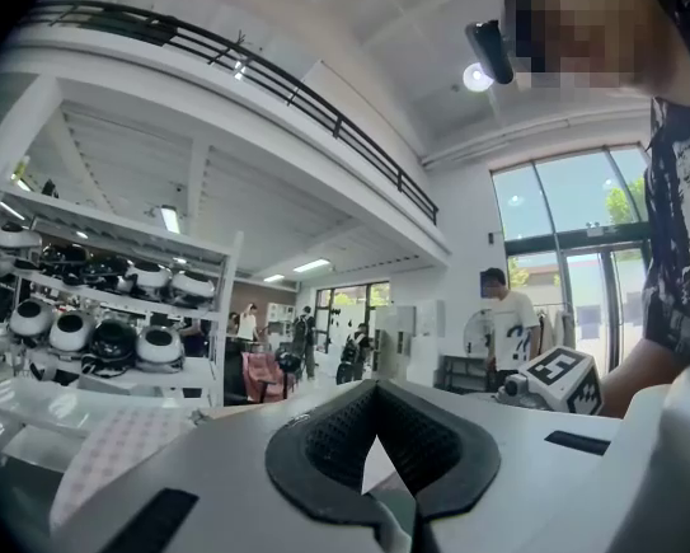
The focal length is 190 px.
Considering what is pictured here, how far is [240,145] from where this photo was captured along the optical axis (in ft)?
4.226

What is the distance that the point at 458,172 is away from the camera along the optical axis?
3701 mm

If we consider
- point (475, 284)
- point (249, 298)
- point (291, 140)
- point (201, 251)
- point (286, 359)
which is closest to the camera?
point (201, 251)

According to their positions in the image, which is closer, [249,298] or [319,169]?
[319,169]

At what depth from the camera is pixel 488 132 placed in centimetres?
294.4

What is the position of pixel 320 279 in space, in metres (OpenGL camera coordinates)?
(-0.801, -0.081, -6.384)

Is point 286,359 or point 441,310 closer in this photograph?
point 286,359

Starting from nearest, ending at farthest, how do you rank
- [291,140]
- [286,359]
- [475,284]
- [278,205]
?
[291,140] → [286,359] → [278,205] → [475,284]

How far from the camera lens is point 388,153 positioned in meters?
3.144

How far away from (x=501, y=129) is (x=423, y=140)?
1727 mm

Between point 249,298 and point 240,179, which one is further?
point 249,298

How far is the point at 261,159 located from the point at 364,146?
5.223 ft

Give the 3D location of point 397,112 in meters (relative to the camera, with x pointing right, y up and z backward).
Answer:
(0.918, 3.269, -3.081)

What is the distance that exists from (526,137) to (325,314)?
6.887 meters

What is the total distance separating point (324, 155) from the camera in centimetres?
170.5

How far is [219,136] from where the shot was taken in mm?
1184

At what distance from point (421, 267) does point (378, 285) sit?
1428mm

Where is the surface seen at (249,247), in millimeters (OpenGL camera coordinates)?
(-2142, 662, -4172)

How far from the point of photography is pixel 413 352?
3110 mm

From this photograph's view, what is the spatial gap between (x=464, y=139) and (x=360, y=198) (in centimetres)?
369.5

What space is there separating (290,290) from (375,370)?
4.090m

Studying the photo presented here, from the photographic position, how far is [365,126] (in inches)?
109.67

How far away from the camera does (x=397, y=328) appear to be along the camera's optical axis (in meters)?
3.559
